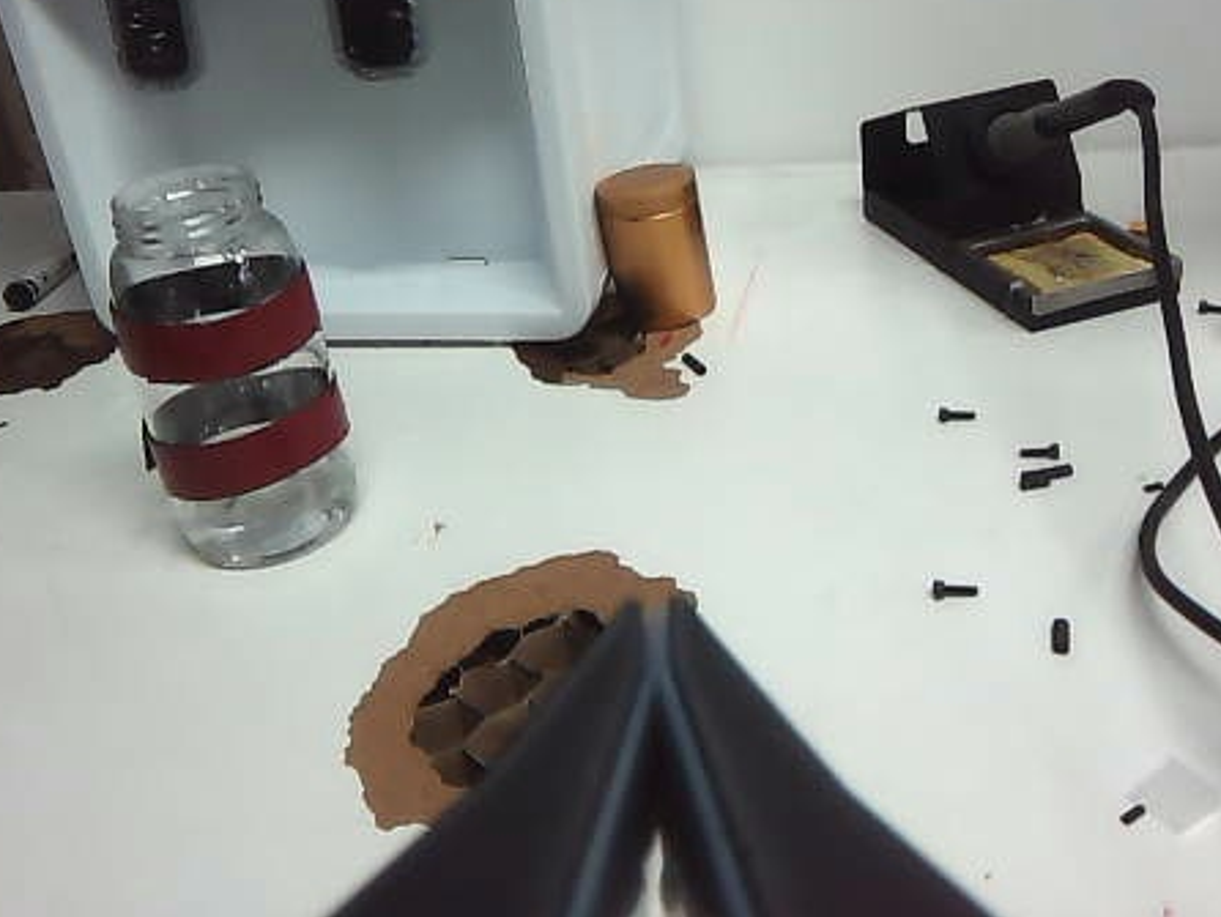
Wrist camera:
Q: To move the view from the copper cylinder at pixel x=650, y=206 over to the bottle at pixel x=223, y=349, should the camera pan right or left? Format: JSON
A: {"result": "left"}
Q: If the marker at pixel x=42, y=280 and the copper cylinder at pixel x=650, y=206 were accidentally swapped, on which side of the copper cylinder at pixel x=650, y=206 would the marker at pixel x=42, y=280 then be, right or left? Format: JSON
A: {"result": "right"}
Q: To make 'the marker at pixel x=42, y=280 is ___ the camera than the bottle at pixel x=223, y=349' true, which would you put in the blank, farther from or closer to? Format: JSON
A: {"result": "farther from"}
